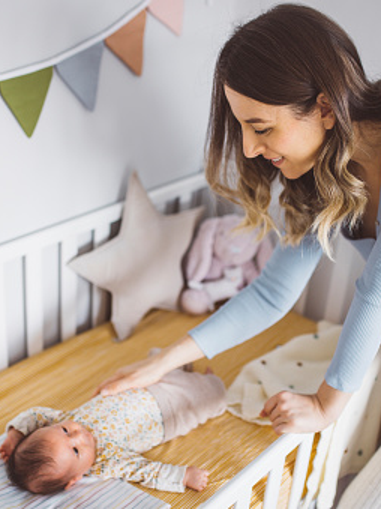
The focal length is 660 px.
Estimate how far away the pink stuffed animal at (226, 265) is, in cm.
182.5
